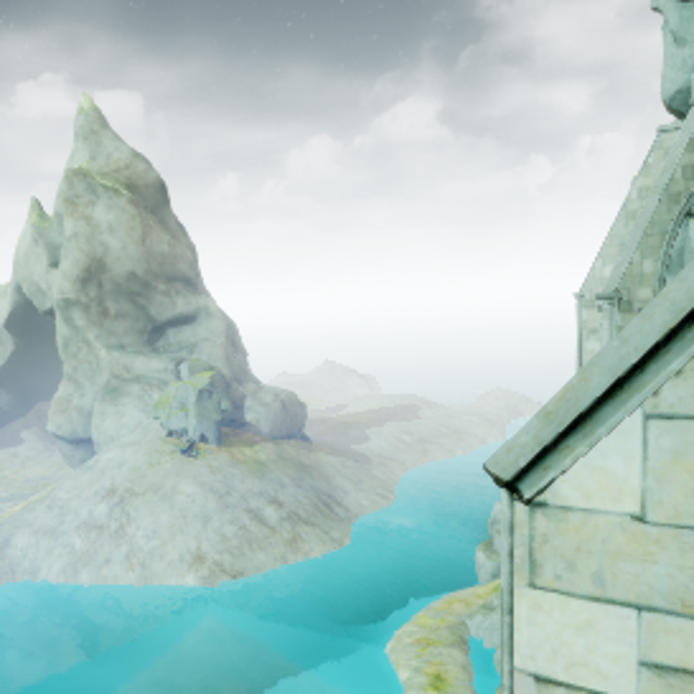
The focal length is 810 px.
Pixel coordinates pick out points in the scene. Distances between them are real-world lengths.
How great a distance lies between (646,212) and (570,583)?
25598mm

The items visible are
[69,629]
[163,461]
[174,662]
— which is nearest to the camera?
[174,662]

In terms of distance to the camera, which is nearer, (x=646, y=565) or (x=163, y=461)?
(x=646, y=565)

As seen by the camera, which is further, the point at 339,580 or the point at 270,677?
the point at 339,580

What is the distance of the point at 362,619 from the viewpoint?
48436 mm

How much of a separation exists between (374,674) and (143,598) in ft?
55.1

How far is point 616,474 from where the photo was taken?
4483 mm

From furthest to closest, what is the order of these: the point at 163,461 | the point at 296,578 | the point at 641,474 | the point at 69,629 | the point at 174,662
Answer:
the point at 163,461 > the point at 296,578 > the point at 69,629 > the point at 174,662 > the point at 641,474

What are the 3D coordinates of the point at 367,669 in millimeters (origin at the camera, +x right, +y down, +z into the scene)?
(875, 14926, 35817)

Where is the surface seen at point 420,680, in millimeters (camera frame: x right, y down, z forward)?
(2979, 13832, 32309)

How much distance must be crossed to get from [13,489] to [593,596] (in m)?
65.2

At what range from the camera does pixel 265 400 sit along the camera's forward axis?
64.2 metres

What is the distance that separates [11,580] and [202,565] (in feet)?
39.6

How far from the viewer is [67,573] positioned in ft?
155

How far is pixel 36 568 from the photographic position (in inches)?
1886

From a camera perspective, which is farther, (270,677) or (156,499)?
(156,499)

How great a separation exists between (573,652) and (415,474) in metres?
71.7

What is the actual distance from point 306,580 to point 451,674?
17429 millimetres

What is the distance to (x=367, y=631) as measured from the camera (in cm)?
4283

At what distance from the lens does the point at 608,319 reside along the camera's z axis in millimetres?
27971

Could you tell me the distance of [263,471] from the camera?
56034mm

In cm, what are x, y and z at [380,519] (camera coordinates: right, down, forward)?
(230, 1324, 6012)

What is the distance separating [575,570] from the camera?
4.63 metres
